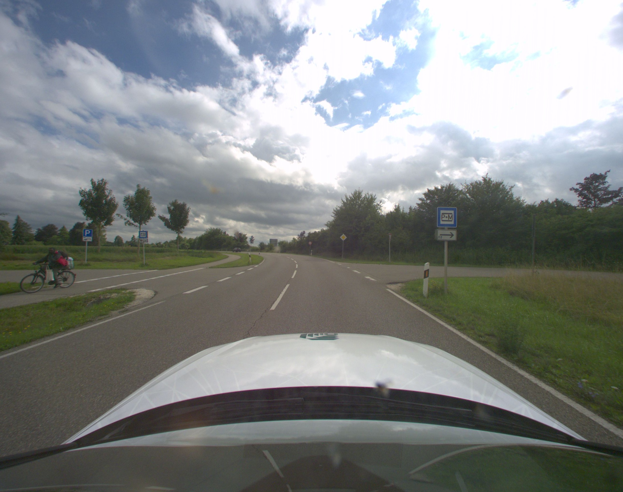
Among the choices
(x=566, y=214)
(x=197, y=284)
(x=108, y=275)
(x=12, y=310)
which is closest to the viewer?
(x=12, y=310)

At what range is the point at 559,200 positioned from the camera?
20321mm

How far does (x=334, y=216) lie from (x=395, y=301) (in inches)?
1080

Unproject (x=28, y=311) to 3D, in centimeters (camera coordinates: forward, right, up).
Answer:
(649, -801, -184)

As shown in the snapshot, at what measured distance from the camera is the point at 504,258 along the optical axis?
760 inches

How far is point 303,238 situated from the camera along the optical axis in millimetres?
61456

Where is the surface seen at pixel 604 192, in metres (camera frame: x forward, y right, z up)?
(23.31, 28.86, 5.14)

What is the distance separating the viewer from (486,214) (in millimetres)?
20613

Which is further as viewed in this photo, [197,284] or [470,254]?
[470,254]

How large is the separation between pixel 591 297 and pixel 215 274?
51.1ft

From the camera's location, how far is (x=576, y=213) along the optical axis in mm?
18938

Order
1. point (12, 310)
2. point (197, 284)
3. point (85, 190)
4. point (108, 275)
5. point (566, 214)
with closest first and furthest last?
point (12, 310) → point (197, 284) → point (108, 275) → point (566, 214) → point (85, 190)

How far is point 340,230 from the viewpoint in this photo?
33.7 metres

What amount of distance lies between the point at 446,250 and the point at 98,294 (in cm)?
2633

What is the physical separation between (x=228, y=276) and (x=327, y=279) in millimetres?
5765

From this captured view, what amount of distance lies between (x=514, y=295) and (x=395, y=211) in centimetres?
2509

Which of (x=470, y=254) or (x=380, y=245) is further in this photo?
(x=380, y=245)

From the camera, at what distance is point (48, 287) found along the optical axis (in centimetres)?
913

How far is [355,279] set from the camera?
10484 millimetres

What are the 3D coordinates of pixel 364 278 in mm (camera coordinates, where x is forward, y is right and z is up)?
(10682, 2224, -1546)

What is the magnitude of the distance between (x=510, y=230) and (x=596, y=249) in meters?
4.99

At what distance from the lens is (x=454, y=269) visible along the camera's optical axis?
1554 cm

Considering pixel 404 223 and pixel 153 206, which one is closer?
pixel 153 206
